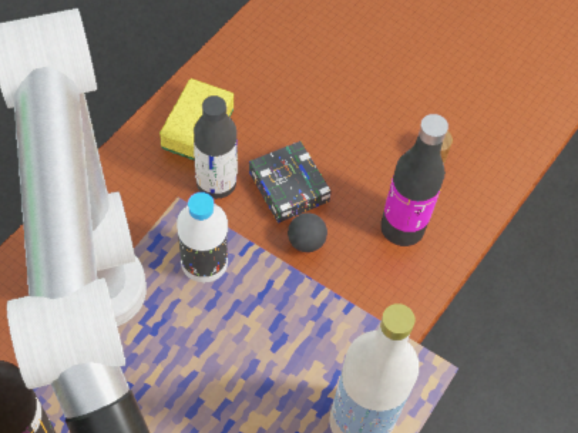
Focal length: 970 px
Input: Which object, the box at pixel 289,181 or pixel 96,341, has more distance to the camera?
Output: the box at pixel 289,181
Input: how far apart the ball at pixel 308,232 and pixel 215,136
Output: about 169 mm
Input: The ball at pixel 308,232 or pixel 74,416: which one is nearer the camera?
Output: pixel 74,416
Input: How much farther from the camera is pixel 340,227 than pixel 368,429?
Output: about 228 mm
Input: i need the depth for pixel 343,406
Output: about 1054 mm
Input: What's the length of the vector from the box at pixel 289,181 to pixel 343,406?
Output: about 352 mm
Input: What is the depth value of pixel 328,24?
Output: about 1466 mm
